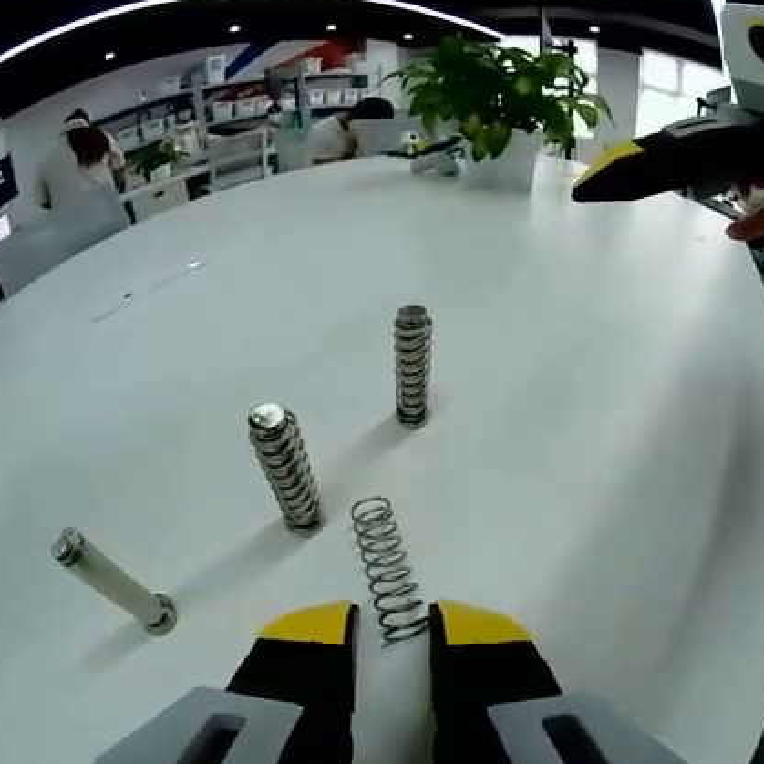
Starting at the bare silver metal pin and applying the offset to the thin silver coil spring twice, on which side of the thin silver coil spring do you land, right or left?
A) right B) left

A

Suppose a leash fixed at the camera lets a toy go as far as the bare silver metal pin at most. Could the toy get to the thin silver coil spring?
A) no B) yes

A

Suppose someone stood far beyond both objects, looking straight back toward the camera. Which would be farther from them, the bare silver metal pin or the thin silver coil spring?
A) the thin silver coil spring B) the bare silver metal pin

B

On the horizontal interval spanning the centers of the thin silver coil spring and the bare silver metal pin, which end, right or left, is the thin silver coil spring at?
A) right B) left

A

